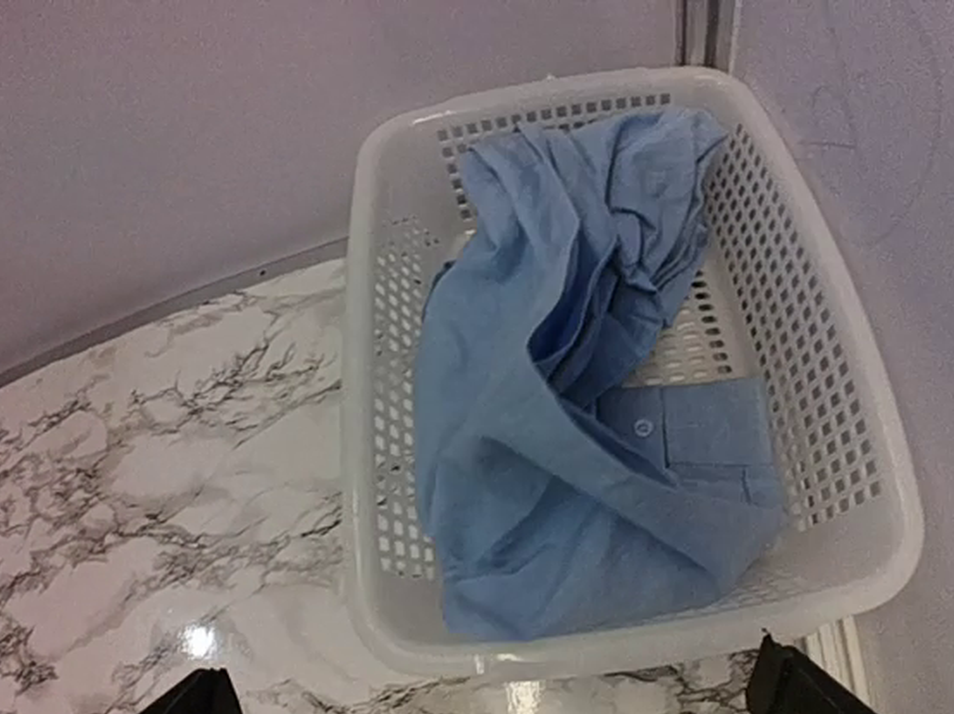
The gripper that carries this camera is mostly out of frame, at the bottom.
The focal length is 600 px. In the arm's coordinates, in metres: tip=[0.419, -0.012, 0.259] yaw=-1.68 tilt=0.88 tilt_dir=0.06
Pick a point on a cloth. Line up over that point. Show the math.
Cloth: pixel (596, 210)
Spot straight below the gripper: (554, 674)
Error right in the image ≈ 0.038 m
Error up in the image ≈ 0.232 m
Image right, in the arm's axes = (cos(yaw), sin(yaw)) = (cos(-1.68), sin(-1.68)) = (-0.109, -0.994)
Image up, in the arm's axes = (-sin(yaw), cos(yaw)) = (0.994, -0.109)
Move = error right × image right + error up × image up = 0.038 × (-0.109, -0.994) + 0.232 × (0.994, -0.109) = (0.226, -0.063) m
Goal = tip + move = (0.419, -0.012) + (0.226, -0.063) = (0.645, -0.075) m
Distance to move = √(0.226² + (-0.063)²) = 0.235 m
Lined up already (within 0.02 m)? 0.235 ≥ 0.02, so no
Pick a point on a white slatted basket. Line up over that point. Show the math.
White slatted basket: pixel (772, 310)
Spot straight below the gripper: (554, 674)
Error right in the image ≈ 0.142 m
Error up in the image ≈ 0.194 m
Image right, in the arm's axes = (cos(yaw), sin(yaw)) = (cos(-1.68), sin(-1.68)) = (-0.109, -0.994)
Image up, in the arm's axes = (-sin(yaw), cos(yaw)) = (0.994, -0.109)
Move = error right × image right + error up × image up = 0.142 × (-0.109, -0.994) + 0.194 × (0.994, -0.109) = (0.177, -0.162) m
Goal = tip + move = (0.419, -0.012) + (0.177, -0.162) = (0.596, -0.174) m
Distance to move = √(0.177² + (-0.162)²) = 0.240 m
Lined up already (within 0.02 m)? 0.240 ≥ 0.02, so no
